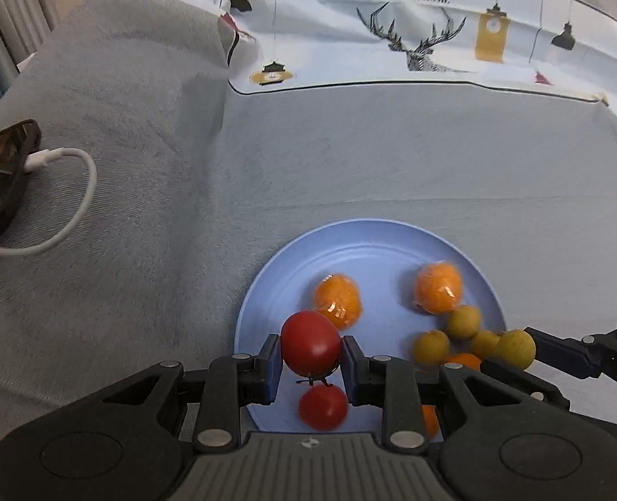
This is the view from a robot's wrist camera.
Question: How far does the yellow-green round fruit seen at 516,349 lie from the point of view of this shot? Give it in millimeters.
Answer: Depth: 152 mm.

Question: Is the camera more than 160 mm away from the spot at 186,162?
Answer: Yes

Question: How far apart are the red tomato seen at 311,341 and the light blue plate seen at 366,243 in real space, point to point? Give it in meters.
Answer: Just about 0.141 m.

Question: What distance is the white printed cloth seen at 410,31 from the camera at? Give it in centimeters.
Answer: It's roughly 44.3 cm from the lens.

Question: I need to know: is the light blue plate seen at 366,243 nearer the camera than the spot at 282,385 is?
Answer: No

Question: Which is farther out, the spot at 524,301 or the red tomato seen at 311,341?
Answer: The more distant is the spot at 524,301.

